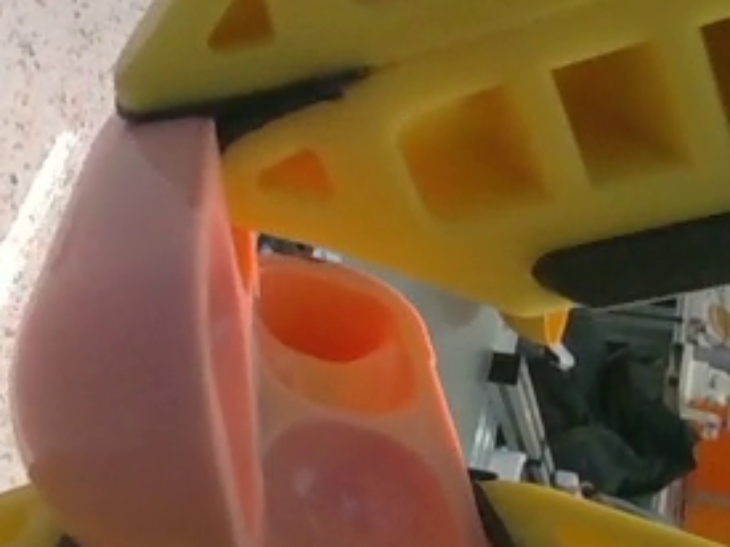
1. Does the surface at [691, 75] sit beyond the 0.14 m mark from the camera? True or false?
False
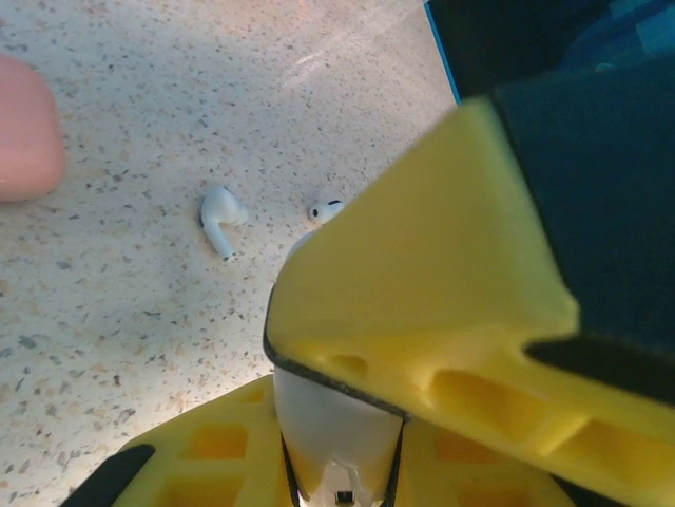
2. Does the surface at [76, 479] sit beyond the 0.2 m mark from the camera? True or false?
False
